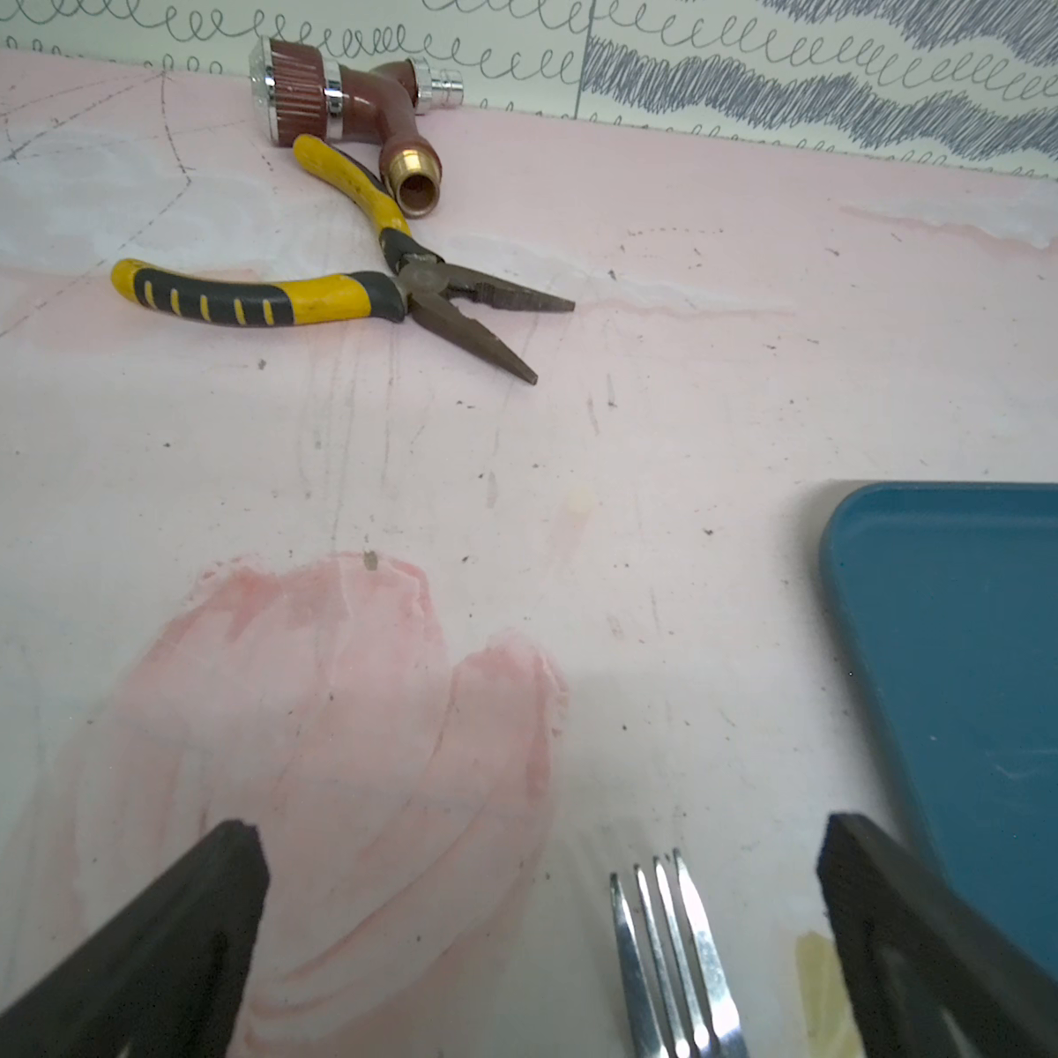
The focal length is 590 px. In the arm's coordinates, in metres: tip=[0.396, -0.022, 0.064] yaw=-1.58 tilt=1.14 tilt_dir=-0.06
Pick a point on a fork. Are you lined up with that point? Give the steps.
Fork: at (684, 951)
Where the gripper would land if lowered vertically: (520, 899)
Error right in the picture ≈ 0.036 m
Error up in the picture ≈ -0.009 m
Picture right, in the arm's axes = (cos(yaw), sin(yaw)) = (cos(-1.58), sin(-1.58)) = (-0.009, -1.000)
Picture up, in the arm's axes = (-sin(yaw), cos(yaw)) = (1.000, -0.009)
Move = error right × picture right + error up × picture up = 0.036 × (-0.009, -1.000) + (-0.009) × (1.000, -0.009) = (-0.009, -0.036) m
New position = tip + move = (0.396, -0.022) + (-0.009, -0.036) = (0.387, -0.058) m
Distance to move = √((-0.009)² + (-0.036)²) = 0.037 m
Lined up (within 0.02 m)? 0.037 ≥ 0.02, so no
